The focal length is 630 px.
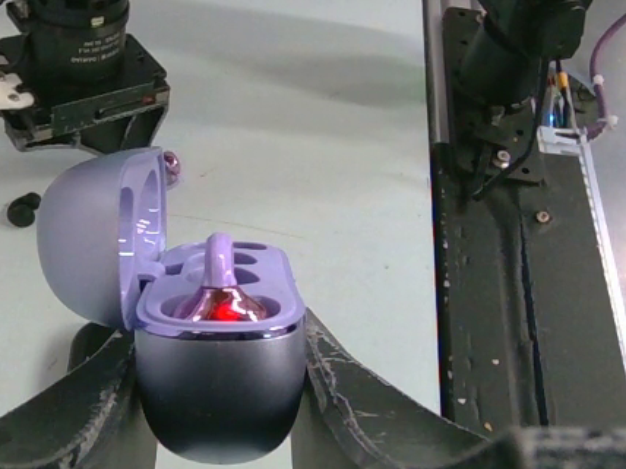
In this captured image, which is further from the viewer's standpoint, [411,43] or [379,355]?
[411,43]

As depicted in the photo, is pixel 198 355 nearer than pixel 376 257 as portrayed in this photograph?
Yes

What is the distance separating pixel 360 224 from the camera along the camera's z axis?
472 millimetres

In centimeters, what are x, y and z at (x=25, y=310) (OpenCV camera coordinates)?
(-18.4, 4.9, 38.4)

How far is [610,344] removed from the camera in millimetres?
450

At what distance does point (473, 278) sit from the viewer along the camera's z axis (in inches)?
18.13

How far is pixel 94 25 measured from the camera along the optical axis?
324mm

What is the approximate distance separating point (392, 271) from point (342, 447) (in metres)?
0.42

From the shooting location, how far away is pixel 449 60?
1.893 feet

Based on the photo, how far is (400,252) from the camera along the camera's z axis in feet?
1.53

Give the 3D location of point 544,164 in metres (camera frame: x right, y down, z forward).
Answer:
(0.184, -0.056, 0.533)

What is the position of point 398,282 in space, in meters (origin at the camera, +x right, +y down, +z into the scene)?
(0.058, 0.034, 0.450)

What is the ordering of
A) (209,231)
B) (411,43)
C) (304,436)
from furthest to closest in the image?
(411,43) > (209,231) > (304,436)

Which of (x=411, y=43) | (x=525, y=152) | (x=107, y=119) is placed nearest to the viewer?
(x=107, y=119)

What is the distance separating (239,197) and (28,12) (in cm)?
19.7

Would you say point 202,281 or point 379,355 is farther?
point 379,355

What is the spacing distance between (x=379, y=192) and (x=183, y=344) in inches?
16.17

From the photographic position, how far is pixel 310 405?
0.287ft

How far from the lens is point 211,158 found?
47.9 cm

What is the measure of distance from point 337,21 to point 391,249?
0.25 m

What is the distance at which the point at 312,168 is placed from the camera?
19.39 inches

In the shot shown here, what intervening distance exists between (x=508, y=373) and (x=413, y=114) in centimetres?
23.0
